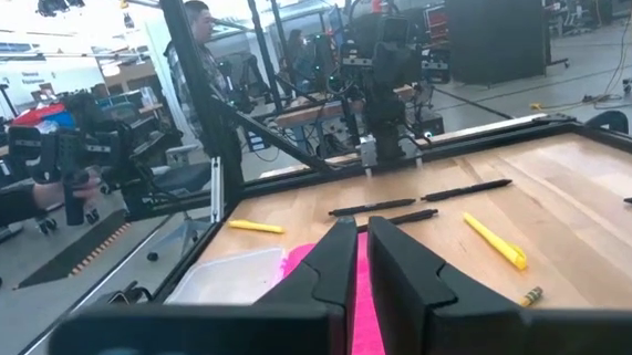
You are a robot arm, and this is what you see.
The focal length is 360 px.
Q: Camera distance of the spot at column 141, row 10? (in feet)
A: 15.4
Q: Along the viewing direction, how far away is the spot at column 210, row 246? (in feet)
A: 2.0
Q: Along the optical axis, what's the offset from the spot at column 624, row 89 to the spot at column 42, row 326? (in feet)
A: -3.0
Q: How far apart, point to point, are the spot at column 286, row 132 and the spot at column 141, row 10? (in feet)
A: 12.6
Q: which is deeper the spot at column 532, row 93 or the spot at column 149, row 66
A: spot at column 149, row 66
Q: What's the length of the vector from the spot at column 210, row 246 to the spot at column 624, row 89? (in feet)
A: 13.2
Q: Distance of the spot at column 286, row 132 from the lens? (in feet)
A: 7.1
